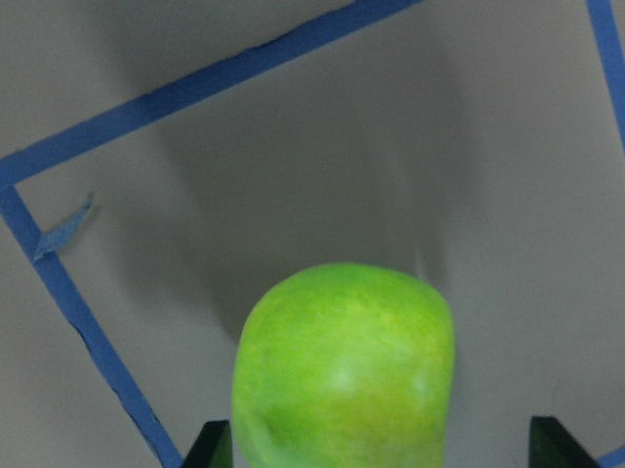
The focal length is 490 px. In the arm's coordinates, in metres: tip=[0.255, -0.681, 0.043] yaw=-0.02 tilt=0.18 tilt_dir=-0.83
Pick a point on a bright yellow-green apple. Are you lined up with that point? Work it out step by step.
Bright yellow-green apple: at (344, 367)
Going straight down, the gripper lands at: (377, 428)
Error right in the image: about -0.010 m
Error up in the image: about 0.022 m
Image right, in the arm's axes = (cos(yaw), sin(yaw)) = (cos(-0.02), sin(-0.02)) = (1.000, -0.020)
Image up, in the arm's axes = (-sin(yaw), cos(yaw)) = (0.020, 1.000)
Move = error right * image right + error up * image up = -0.010 * (1.000, -0.020) + 0.022 * (0.020, 1.000) = (-0.010, 0.022) m
New position = tip + move = (0.255, -0.681) + (-0.010, 0.022) = (0.245, -0.659) m
Length of the move = sqrt((-0.010)^2 + 0.022^2) = 0.024 m
Lined up (within 0.02 m)? 0.024 >= 0.02, so no
